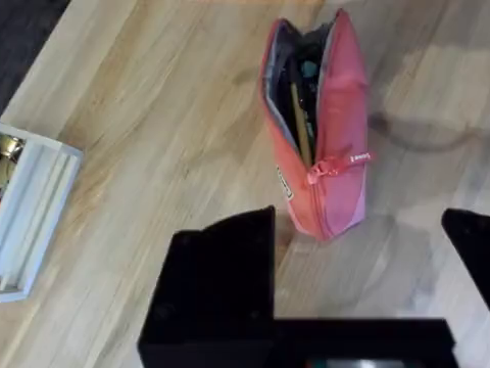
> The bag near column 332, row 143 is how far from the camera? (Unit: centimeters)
34.4 centimeters
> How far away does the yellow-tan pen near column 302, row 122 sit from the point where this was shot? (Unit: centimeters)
39.5 centimeters
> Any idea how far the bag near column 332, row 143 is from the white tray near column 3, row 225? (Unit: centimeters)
37.4 centimeters
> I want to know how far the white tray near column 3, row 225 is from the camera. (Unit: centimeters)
41.7 centimeters
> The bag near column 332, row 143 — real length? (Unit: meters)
0.223 meters
